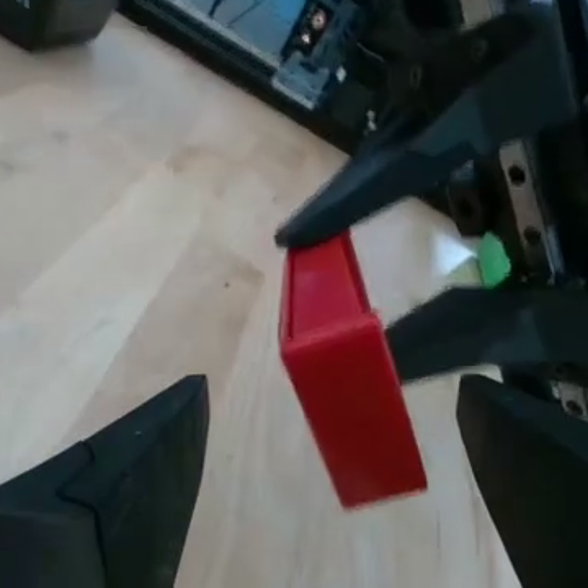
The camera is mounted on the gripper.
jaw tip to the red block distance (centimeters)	3.9
